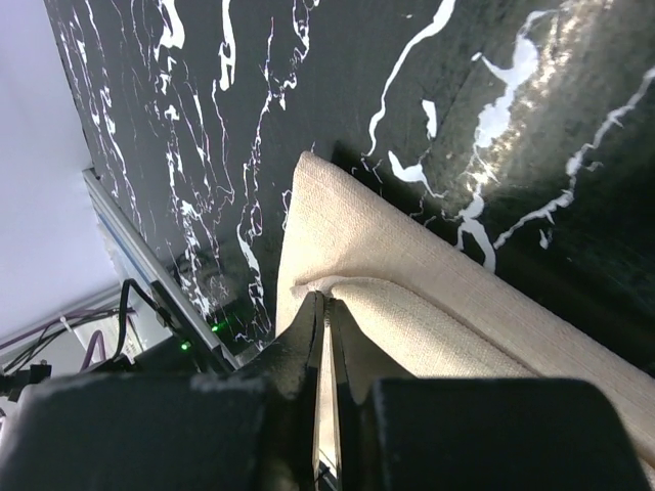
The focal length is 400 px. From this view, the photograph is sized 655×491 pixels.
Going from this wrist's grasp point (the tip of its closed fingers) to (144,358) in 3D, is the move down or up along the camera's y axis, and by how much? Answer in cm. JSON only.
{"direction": "down", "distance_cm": 9.9}

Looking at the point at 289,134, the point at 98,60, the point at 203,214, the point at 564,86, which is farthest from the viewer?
the point at 98,60

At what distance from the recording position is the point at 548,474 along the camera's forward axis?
0.095 ft

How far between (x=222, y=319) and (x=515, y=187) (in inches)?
12.29

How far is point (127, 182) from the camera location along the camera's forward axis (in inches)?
16.13

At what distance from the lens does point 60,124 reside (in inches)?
19.66

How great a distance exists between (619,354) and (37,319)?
849 millimetres

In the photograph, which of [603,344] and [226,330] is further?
[226,330]

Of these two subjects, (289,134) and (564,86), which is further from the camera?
(289,134)

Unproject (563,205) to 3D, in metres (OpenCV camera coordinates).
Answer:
(0.060, -0.012, 0.103)

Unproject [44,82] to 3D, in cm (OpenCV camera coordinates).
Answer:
(-32.8, -19.2, 45.3)

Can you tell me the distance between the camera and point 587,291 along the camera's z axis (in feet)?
0.352

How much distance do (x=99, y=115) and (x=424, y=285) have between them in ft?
1.243

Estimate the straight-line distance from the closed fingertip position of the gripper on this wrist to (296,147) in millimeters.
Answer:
70

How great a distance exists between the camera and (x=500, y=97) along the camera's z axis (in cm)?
10.3

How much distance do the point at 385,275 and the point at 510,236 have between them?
4.6cm

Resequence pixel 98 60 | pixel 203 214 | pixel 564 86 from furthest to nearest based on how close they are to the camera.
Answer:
1. pixel 98 60
2. pixel 203 214
3. pixel 564 86

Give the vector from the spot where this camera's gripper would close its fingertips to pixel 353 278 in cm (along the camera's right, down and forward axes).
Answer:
(1.0, -0.9, 0.2)

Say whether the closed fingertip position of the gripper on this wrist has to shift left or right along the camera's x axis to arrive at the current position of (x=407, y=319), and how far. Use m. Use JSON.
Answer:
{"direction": "right", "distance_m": 0.027}

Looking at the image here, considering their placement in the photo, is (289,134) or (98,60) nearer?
(289,134)

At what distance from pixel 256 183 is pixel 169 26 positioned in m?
0.096

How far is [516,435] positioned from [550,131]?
0.291 ft

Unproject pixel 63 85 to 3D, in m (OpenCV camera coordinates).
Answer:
(-0.315, -0.194, 0.467)

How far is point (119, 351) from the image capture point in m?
0.439

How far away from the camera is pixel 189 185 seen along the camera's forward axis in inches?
11.28

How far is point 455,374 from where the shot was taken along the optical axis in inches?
4.98

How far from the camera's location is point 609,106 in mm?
87
